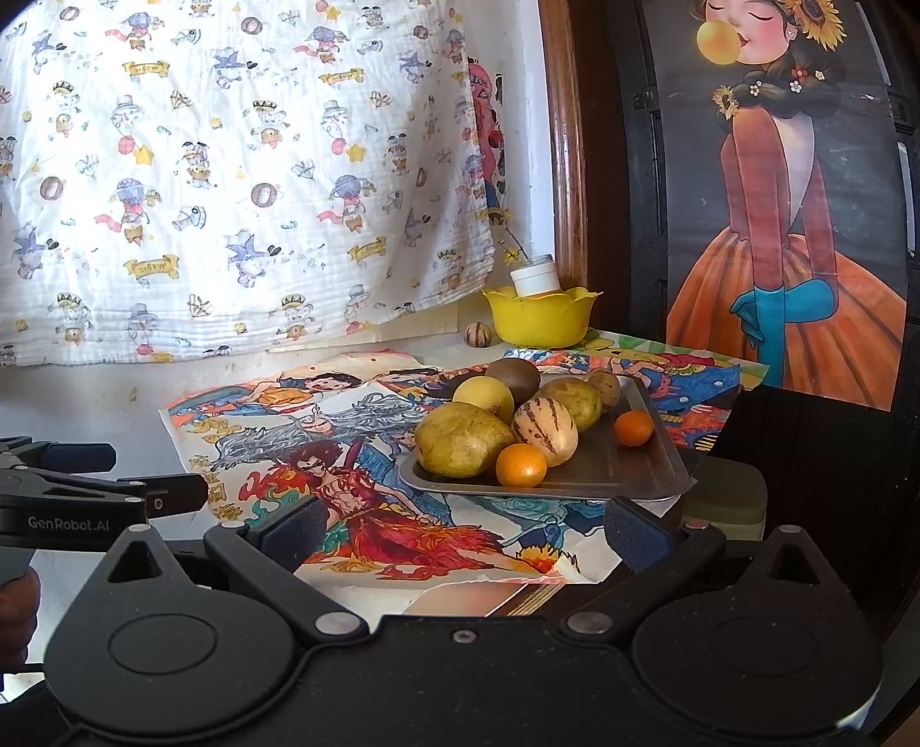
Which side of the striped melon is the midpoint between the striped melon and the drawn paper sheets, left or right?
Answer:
left
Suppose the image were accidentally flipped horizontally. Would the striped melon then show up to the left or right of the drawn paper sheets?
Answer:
left
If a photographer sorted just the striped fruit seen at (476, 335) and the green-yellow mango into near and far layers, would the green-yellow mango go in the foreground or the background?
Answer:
the foreground
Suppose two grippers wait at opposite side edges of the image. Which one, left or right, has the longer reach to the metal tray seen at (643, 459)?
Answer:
left
